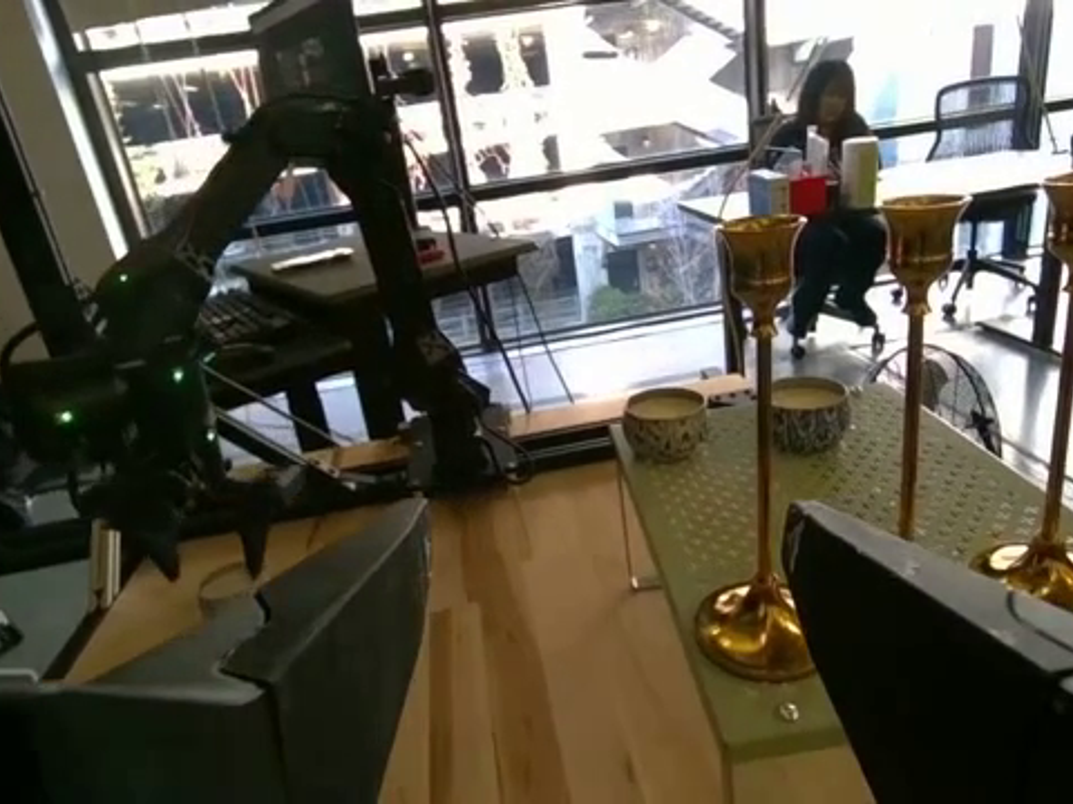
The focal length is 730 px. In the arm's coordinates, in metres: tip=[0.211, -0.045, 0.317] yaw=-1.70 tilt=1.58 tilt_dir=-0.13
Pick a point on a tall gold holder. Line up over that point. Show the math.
Tall gold holder: pixel (1062, 577)
Spot straight below the gripper: below the image
Error right in the image ~ 0.201 m
Error up in the image ~ 0.183 m
Image right, in the arm's axes = (cos(yaw), sin(yaw)) = (cos(-1.70), sin(-1.70)) = (-0.129, -0.992)
Image up, in the arm's axes = (-sin(yaw), cos(yaw)) = (0.992, -0.129)
Move = error right * image right + error up * image up = 0.201 * (-0.129, -0.992) + 0.183 * (0.992, -0.129) = (0.156, -0.223) m
Target = tip + move = (0.211, -0.045) + (0.156, -0.223) = (0.367, -0.268) m
Length of the move = sqrt(0.156**2 + (-0.223)**2) = 0.272 m
Lined up already (within 0.02 m)? 0.272 >= 0.02, so no
